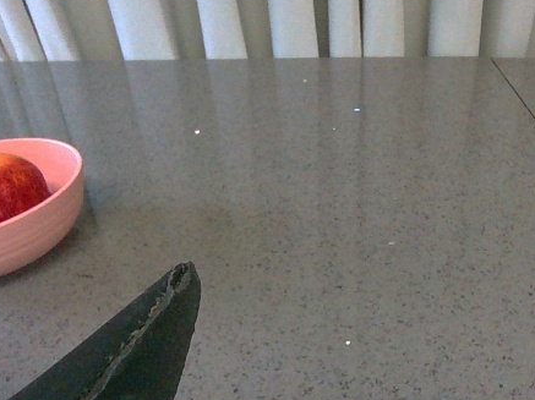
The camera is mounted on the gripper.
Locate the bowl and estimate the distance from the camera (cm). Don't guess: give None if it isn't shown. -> 18,225, 28.0 cm
